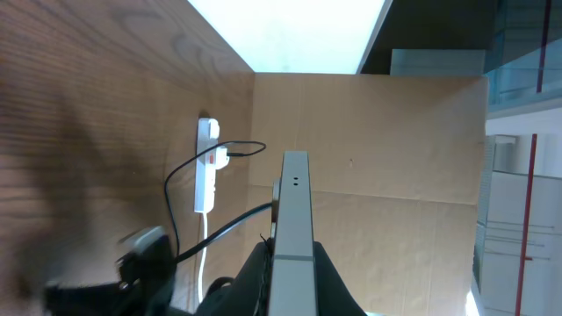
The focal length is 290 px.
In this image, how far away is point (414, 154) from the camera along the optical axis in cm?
93.5

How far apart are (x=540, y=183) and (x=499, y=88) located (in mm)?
991

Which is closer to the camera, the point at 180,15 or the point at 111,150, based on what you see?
the point at 111,150

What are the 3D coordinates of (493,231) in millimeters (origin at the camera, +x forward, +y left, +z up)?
(2777, -2072, -718)

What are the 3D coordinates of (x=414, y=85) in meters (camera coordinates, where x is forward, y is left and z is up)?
(0.930, -0.428, 0.239)

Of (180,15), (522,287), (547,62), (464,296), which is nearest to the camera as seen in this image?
(180,15)

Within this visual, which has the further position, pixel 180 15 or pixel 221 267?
pixel 221 267

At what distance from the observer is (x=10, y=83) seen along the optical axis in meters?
0.241

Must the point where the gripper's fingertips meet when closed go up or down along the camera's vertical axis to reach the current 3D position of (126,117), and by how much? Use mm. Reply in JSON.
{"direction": "up", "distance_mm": 90}

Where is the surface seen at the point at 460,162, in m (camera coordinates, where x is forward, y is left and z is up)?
(0.911, -0.570, -0.014)

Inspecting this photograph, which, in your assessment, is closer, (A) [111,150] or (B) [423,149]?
(A) [111,150]

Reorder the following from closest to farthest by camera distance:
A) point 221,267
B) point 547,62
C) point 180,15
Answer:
point 180,15, point 221,267, point 547,62

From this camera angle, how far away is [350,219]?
970mm

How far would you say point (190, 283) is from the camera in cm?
61.0

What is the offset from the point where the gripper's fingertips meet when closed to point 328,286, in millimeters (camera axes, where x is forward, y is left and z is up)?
(-30, -11, 4)

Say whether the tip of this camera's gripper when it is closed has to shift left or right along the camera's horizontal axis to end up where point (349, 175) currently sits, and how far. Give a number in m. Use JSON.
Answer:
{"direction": "right", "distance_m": 0.227}

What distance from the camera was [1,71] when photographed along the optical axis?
0.233 m

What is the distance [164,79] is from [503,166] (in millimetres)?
3377

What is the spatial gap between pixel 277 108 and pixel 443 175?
60.0 centimetres

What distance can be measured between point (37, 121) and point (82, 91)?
0.063 meters

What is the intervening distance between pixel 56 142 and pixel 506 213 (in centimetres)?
349.5

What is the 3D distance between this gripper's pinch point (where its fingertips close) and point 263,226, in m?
0.946

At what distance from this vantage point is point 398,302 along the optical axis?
93.8 cm

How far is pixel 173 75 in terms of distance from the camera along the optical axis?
495 mm

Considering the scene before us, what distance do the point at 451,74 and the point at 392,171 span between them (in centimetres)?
37.4

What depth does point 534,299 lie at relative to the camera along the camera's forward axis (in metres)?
2.693

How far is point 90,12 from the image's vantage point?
0.315m
